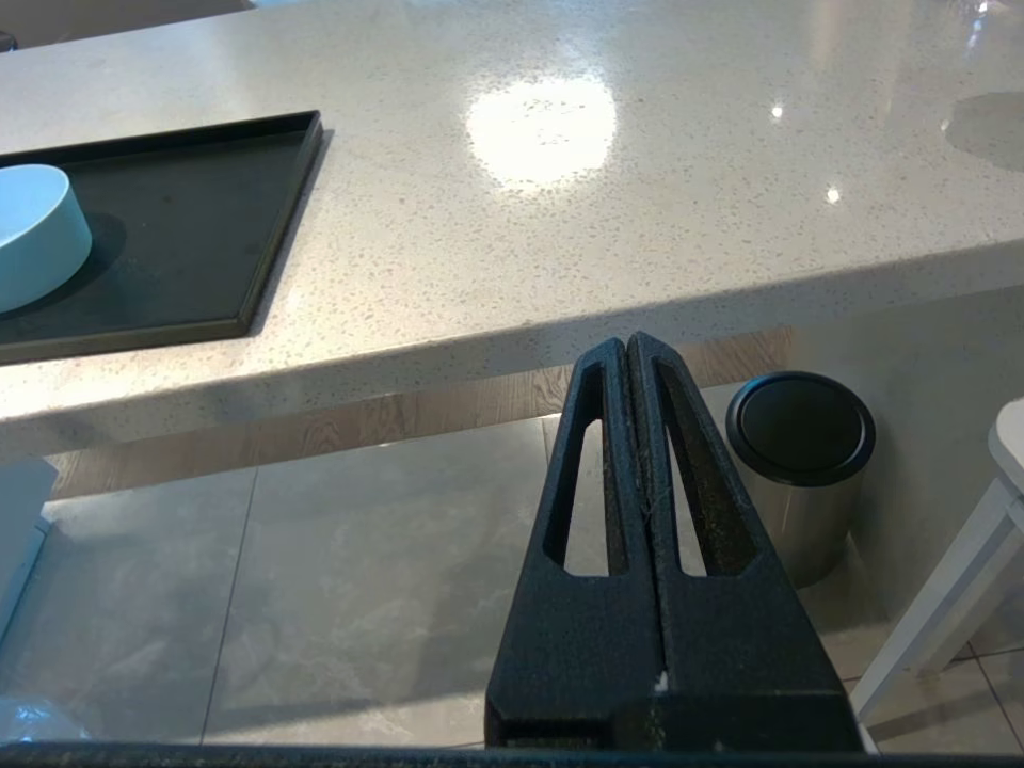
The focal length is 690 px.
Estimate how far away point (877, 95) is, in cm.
50.8
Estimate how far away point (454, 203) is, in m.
0.477
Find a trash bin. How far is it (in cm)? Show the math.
Position in the image: (799, 422)
Edge pixels: (771, 374), (847, 533)
Size in the image = sqrt((847 - 771)^2 + (533 - 374)^2) = 176 px
True size: about 26.5 cm
Distance = focal length * true size / size in the image = 690 * 26.5 / 176 = 103.9 cm
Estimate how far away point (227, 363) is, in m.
0.397
